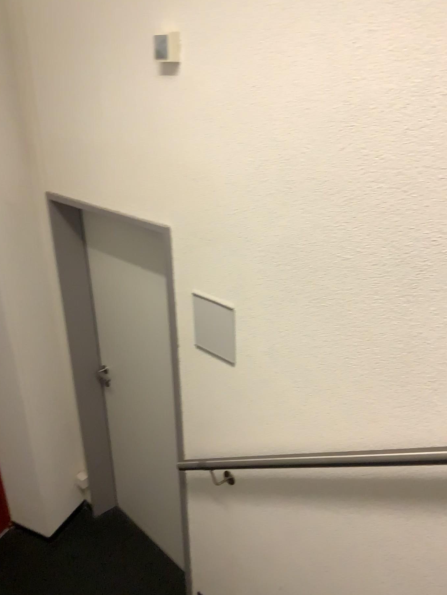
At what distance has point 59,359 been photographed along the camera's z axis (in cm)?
289

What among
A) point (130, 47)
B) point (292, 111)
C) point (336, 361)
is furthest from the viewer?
point (130, 47)

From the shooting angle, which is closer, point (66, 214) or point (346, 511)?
point (346, 511)

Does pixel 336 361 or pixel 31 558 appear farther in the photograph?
pixel 31 558

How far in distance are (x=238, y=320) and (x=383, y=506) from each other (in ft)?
2.25

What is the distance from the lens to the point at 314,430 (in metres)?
1.59

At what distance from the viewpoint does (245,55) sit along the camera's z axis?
1.37 meters

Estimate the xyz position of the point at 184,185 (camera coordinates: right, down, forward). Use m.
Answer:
(-0.13, -0.37, 1.70)

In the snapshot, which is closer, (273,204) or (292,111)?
(292,111)

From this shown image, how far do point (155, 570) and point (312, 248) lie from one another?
89.6 inches

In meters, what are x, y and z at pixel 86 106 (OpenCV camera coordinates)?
(-0.52, -0.73, 1.99)

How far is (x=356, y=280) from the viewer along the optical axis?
1323mm

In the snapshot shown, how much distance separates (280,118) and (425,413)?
32.5 inches

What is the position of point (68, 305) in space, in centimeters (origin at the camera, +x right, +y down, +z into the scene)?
(-82, 4, 276)

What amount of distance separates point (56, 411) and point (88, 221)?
3.84 feet

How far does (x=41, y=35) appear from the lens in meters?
2.08

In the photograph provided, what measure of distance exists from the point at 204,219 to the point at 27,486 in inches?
82.2

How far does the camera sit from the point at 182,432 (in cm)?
216

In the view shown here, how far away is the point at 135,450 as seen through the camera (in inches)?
112

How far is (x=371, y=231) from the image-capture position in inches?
49.3

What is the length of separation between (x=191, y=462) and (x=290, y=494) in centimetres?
53

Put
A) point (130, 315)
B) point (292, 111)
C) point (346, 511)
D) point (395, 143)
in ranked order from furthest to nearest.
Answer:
1. point (130, 315)
2. point (346, 511)
3. point (292, 111)
4. point (395, 143)

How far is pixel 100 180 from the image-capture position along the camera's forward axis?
206 centimetres
